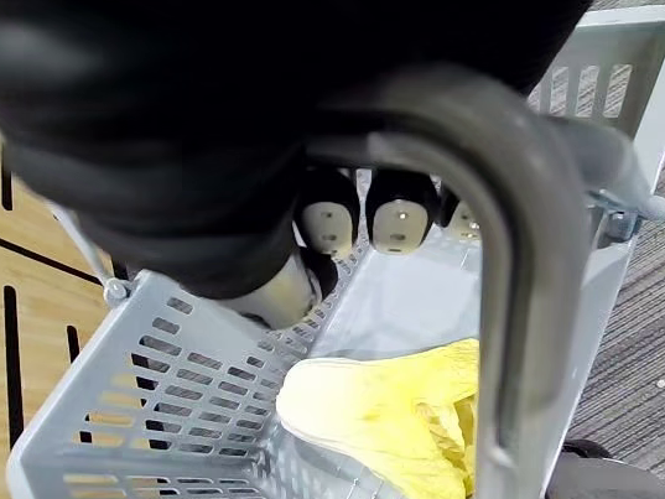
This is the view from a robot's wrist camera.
**Question:** If you measured from the camera, would the surface at (438, 389) or the surface at (219, 239) be closer?
**Answer:** The surface at (219, 239).

**Question:** Identify whichever of the surface at (363, 140) and the yellow leafy vegetable at (401, 417) lies farther from the camera.
**Answer:** The yellow leafy vegetable at (401, 417).

**Question:** distance the surface at (545, 399) and the yellow leafy vegetable at (401, 417)
**Answer:** 23.1cm.

**Question:** Check whether the surface at (545, 399) lies at a greater depth than the surface at (212, 342).
**Answer:** No.

**Question:** What's the z-distance of the surface at (160, 352) from the camera?
**Answer:** 26.5cm.

**Question:** How far off is the surface at (363, 140) from the surface at (653, 229)?
**Answer:** 66.5cm.

**Question:** Along the viewing direction, how far away is the surface at (653, 229)?
**Answer:** 54.3cm.

**Question:** Distance of the surface at (212, 342) relative to the surface at (160, 352)?
**Answer:** 4.0cm.

